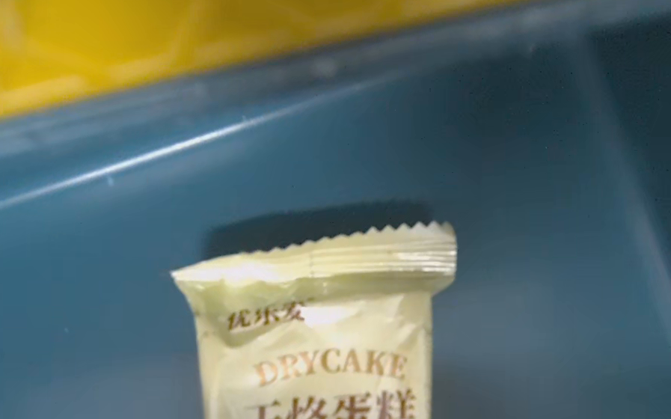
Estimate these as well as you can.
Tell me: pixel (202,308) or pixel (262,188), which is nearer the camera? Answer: pixel (202,308)
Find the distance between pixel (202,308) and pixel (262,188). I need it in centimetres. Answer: 3.1 cm
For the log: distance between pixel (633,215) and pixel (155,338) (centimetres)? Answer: 10.5 cm
